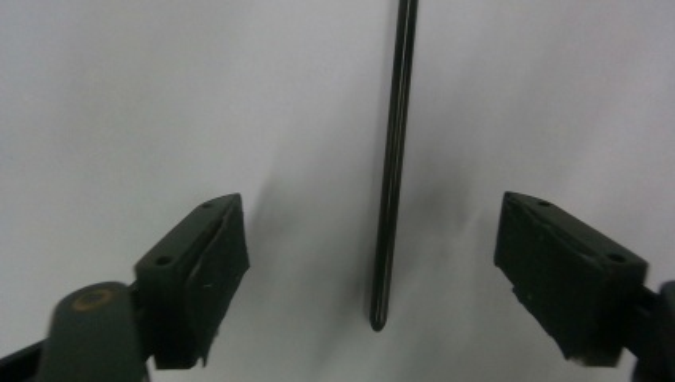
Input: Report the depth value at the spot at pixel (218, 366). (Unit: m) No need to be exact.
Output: Looks like 0.12 m.
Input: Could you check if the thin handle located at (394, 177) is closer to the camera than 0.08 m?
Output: No
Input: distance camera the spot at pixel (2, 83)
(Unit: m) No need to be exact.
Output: Roughly 0.11 m.
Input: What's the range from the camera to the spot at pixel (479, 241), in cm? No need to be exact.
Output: Estimated at 12 cm.
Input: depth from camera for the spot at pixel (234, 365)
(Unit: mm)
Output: 124 mm.
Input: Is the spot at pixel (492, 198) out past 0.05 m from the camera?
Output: Yes
